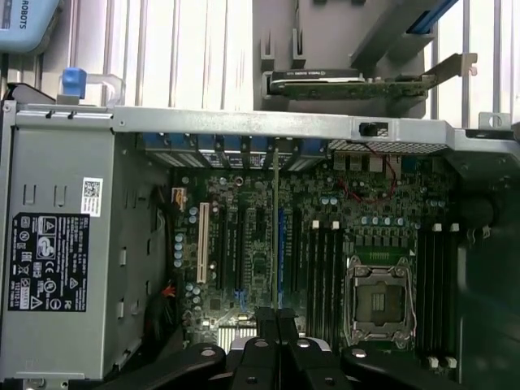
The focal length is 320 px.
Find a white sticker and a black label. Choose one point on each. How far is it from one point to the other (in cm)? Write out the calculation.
White sticker: at (92, 197), depth ≈ 21.0 cm
Black label: at (47, 262), depth ≈ 20.7 cm
Gap in the image plane ≈ 5.1 cm
Depth gap = 21.0 - 20.7 = 0.3 cm
Total distance = √(gap in the image plane² + depth gap²) = √(5.1² + 0.3²) = 5.1 cm
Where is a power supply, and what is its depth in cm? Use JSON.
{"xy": [123, 268], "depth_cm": 23.7}
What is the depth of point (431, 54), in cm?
39.2
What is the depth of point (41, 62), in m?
0.372
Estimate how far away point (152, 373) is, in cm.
8.6
